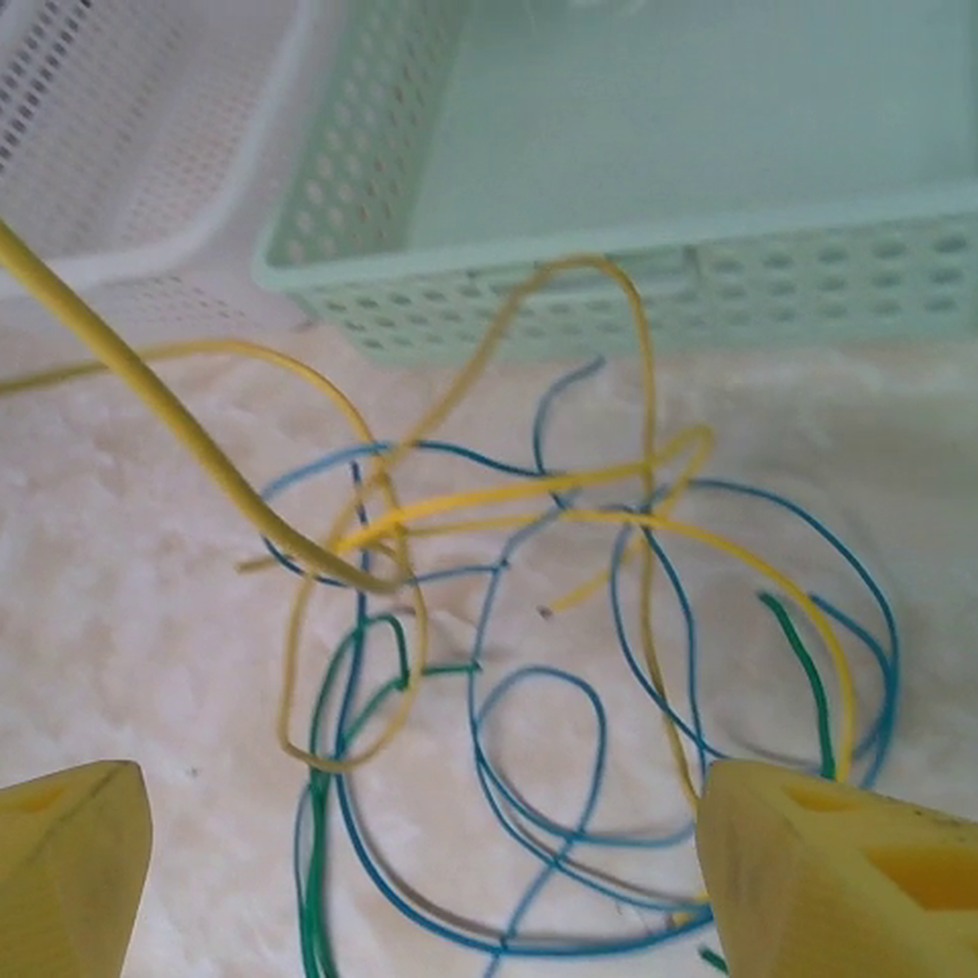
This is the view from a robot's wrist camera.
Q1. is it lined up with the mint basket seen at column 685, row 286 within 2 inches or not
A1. no

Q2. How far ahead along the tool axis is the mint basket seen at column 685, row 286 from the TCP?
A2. approx. 19.2 centimeters

